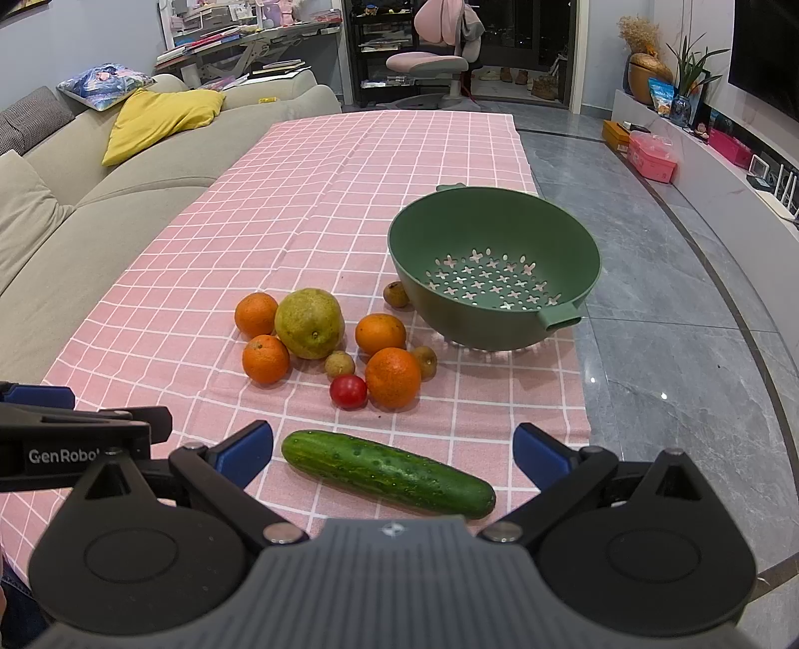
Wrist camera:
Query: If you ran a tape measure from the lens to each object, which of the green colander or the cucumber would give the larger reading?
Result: The green colander
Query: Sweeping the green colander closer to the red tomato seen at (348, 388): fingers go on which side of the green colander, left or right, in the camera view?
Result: Right
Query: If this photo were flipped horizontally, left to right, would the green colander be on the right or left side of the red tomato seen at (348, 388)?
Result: Left
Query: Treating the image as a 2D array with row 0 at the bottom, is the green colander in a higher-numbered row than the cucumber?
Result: Yes
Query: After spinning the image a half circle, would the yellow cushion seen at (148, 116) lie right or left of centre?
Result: Right
